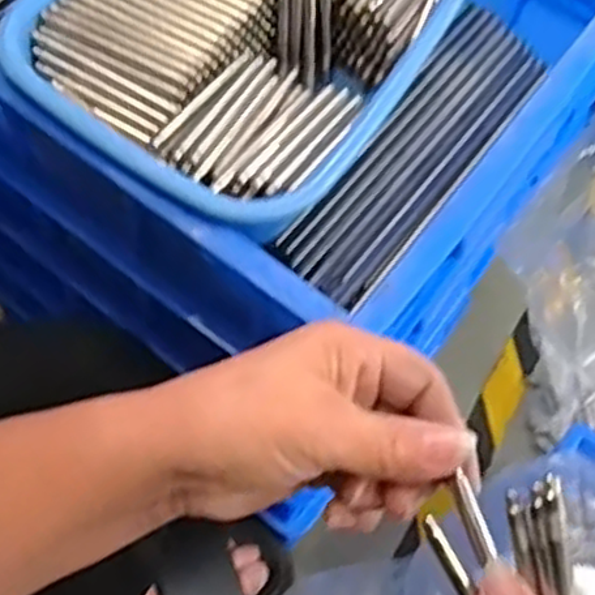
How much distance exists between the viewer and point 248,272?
40.3 cm

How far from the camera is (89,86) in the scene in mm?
454

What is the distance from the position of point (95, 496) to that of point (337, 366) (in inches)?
4.06

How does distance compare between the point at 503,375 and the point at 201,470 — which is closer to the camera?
the point at 201,470

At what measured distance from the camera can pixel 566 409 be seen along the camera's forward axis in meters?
0.900

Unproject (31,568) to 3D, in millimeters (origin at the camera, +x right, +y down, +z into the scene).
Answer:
(-104, 104, 341)

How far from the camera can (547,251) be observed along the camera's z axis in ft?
3.046

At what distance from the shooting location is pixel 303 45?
1.645 feet

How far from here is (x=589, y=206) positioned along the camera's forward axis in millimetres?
966

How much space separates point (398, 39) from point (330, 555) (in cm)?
51.5

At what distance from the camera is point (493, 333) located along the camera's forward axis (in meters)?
0.977

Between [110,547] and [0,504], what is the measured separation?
0.170ft

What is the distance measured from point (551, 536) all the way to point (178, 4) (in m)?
0.348

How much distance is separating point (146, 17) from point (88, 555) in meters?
0.290

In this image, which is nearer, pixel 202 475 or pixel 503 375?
pixel 202 475

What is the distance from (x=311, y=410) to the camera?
1.051ft

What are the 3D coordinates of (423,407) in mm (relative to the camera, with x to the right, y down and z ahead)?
(49, 42, 341)

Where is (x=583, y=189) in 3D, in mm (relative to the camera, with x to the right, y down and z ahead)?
(319, -122, 946)

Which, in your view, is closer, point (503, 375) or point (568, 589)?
point (568, 589)

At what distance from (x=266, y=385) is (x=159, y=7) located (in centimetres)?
26.4

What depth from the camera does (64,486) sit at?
0.321 m
